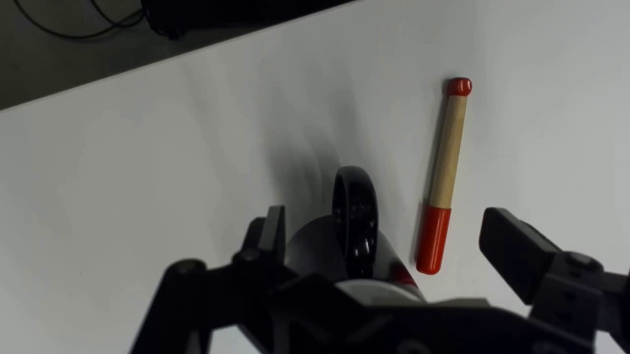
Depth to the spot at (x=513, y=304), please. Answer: The spot at (x=513, y=304) sits 11.2 in from the camera.
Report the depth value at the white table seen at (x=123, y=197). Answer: The white table seen at (x=123, y=197) appears at a camera distance of 10.7 in.
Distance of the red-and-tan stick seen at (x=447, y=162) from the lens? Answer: Along the camera's viewing axis, the red-and-tan stick seen at (x=447, y=162) is 10.0 in out.
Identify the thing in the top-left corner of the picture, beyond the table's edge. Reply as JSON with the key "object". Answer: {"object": "black cable"}
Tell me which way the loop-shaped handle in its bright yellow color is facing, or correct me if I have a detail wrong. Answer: The loop-shaped handle is black, not yellow.
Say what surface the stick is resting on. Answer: On a white table.
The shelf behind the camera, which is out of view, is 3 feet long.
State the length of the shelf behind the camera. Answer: 3 feet
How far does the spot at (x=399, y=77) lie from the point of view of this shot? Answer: The z-distance from the camera to the spot at (x=399, y=77) is 10.1 in.
